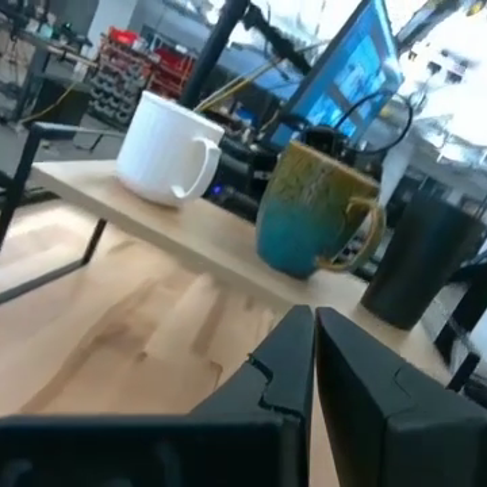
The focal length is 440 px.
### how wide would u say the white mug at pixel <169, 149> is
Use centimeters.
Roughly 8.8 cm.

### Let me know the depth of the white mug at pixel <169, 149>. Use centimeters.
Roughly 40.6 cm.

